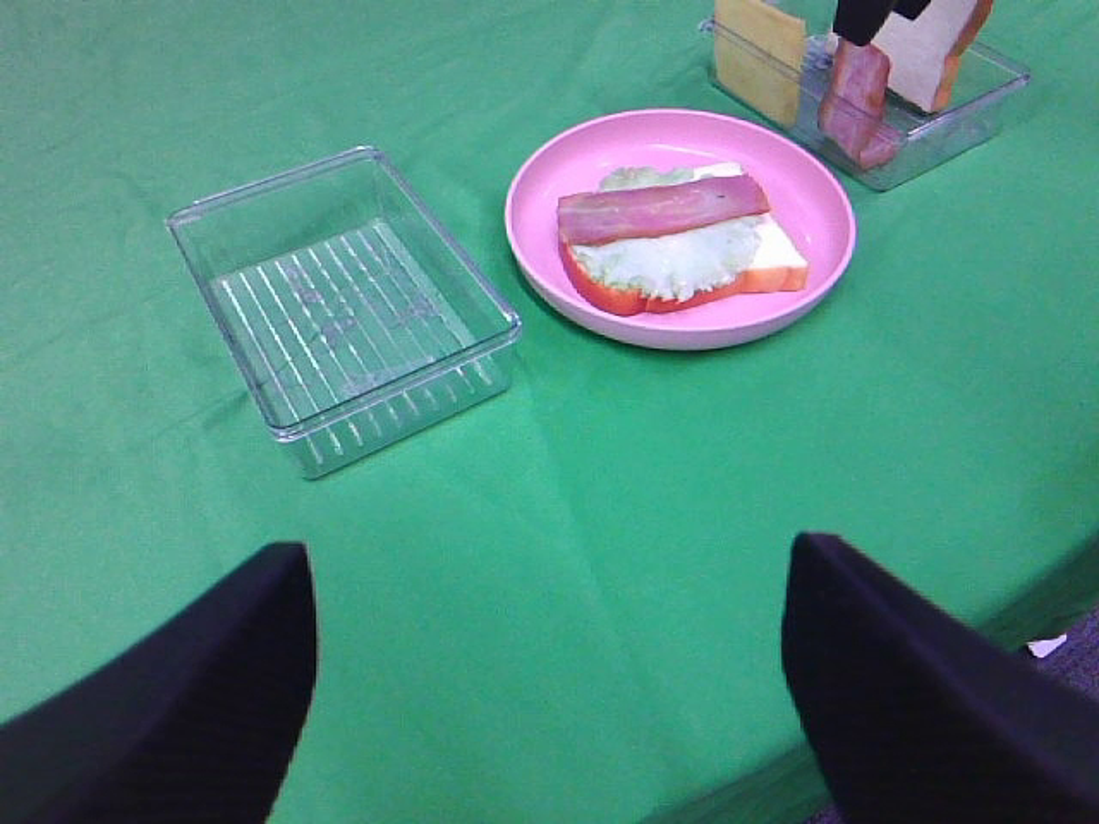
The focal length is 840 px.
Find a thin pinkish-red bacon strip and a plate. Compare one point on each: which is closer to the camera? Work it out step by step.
Thin pinkish-red bacon strip: pixel (593, 218), depth ≈ 51.6 cm
Plate: pixel (661, 138), depth ≈ 58.5 cm
Depths: 51.6 < 58.5
Answer: thin pinkish-red bacon strip
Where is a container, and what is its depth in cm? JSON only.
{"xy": [364, 327], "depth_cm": 49.9}
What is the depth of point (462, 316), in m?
0.495
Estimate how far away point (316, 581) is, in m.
0.393
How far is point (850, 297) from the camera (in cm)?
51.0
